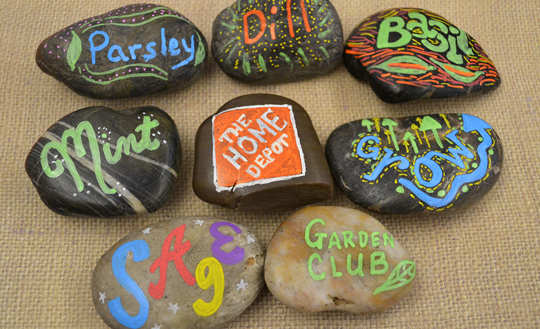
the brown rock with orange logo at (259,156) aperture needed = 80 millimetres
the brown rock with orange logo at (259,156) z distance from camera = 316 millimetres
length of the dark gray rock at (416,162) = 106 millimetres
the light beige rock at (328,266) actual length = 85 millimetres
